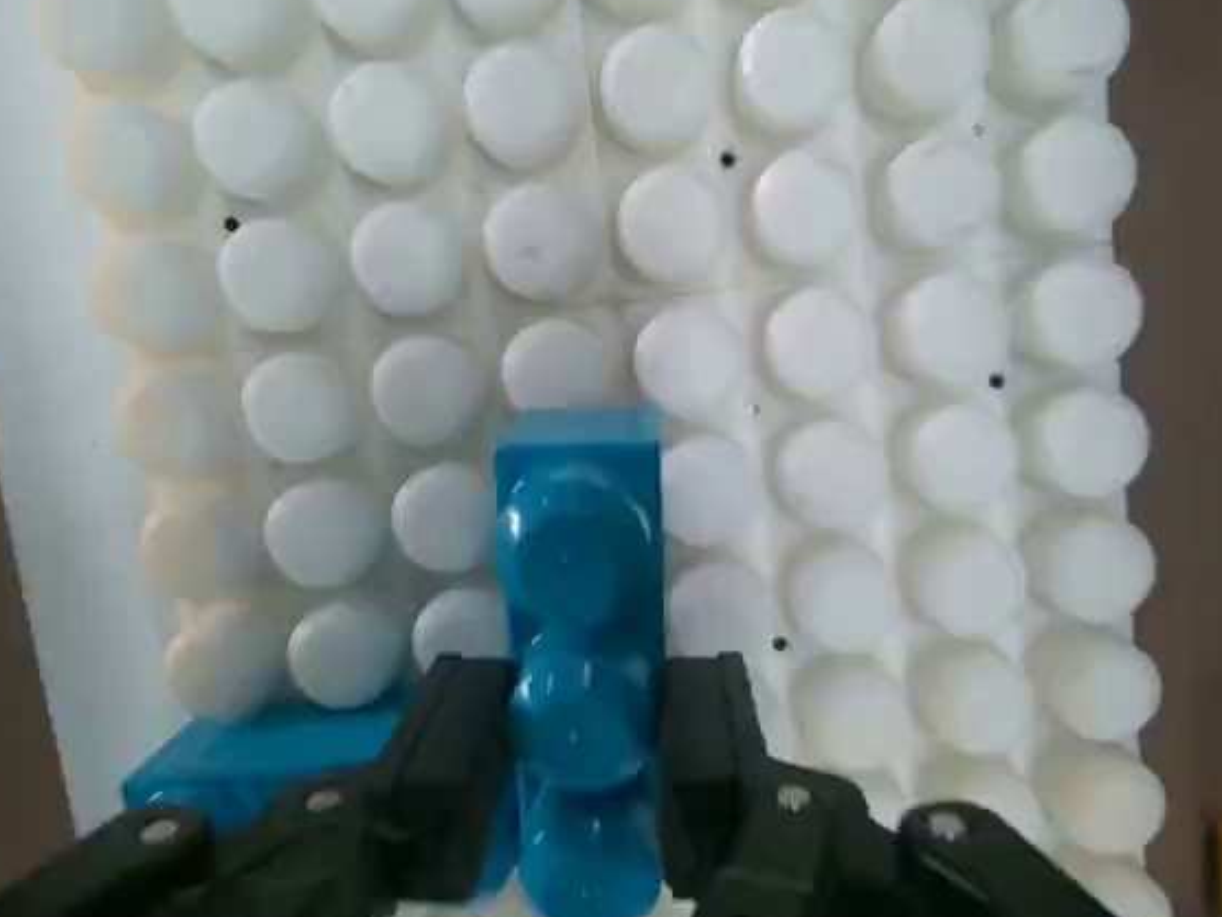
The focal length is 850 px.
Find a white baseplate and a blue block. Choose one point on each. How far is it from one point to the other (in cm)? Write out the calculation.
White baseplate: at (772, 168), depth ≈ 19.5 cm
Blue block: at (572, 698), depth ≈ 12.8 cm
Offset across the image ≈ 10.8 cm
Depth offset = 19.5 - 12.8 = 6.7 cm
Total distance = sqrt(offset across the image^2 + depth offset^2) = sqrt(10.8^2 + 6.7^2) = 12.7 cm
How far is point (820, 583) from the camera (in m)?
0.21
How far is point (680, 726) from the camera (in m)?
0.12
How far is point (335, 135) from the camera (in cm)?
19.5
